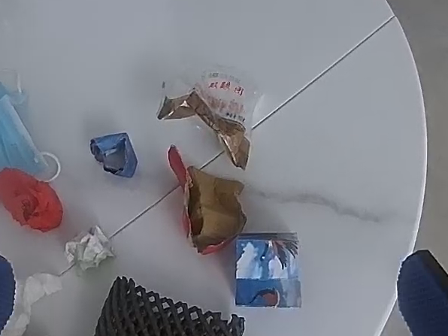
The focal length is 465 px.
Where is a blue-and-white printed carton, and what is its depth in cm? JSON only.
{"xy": [266, 270], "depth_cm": 34.5}
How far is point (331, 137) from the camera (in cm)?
45.6
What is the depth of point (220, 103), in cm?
44.3
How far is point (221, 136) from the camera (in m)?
0.422
